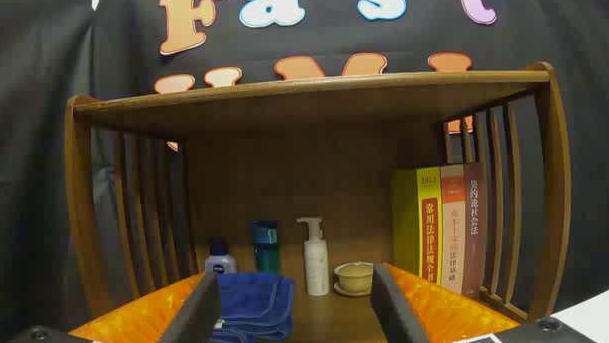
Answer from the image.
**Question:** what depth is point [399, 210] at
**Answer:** approximately 65.1 centimeters

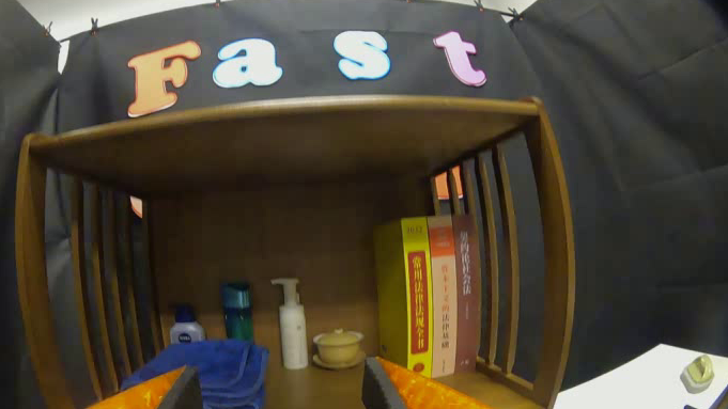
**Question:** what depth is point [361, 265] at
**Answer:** approximately 69.5 centimeters

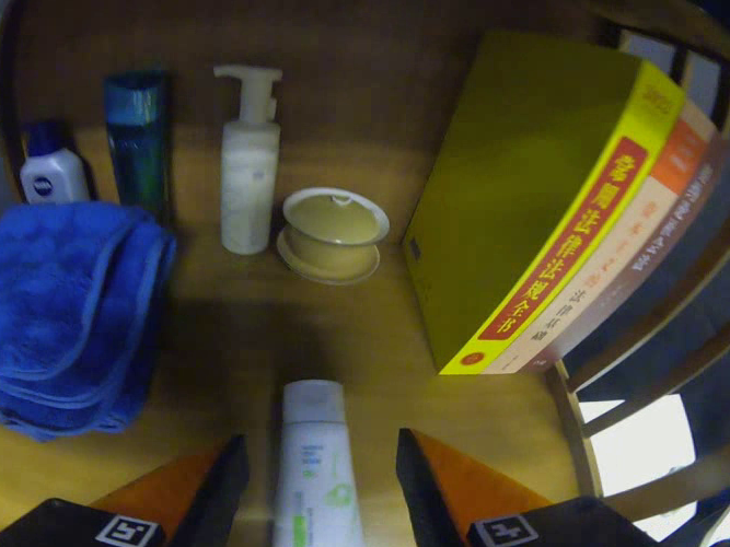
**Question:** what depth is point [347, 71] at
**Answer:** approximately 26.1 centimeters

